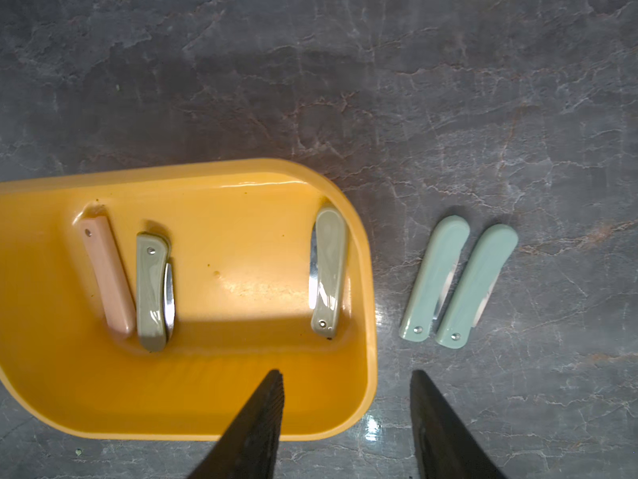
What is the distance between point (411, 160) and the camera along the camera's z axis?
0.578 feet

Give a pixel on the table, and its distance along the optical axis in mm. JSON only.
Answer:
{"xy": [534, 124], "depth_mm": 157}

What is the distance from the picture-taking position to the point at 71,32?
18.7 cm

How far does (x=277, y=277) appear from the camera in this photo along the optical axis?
216mm

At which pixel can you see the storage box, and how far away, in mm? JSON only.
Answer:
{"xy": [244, 257], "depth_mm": 214}

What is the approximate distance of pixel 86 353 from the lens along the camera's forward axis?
0.247 m

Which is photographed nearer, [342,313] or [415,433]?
[415,433]

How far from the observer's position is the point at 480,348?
8.35 inches

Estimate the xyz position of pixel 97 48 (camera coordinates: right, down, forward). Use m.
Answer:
(-0.144, -0.117, 0.187)

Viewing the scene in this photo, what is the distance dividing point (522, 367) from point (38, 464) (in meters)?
0.522

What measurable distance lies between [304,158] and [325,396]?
16.7cm

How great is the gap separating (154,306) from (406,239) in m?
0.206

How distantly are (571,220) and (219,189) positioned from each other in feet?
0.815

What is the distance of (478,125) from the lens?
0.534 ft

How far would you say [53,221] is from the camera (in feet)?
0.687

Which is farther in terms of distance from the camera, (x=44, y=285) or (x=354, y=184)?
(x=44, y=285)

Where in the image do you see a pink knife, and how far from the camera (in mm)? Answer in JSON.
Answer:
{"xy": [107, 275], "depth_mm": 228}

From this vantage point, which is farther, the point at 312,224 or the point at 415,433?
the point at 312,224

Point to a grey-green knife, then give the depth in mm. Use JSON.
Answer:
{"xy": [153, 290], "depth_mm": 226}

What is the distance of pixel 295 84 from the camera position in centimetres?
17.4

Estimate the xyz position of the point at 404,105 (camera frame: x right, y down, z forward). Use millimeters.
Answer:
(56, -80, 167)
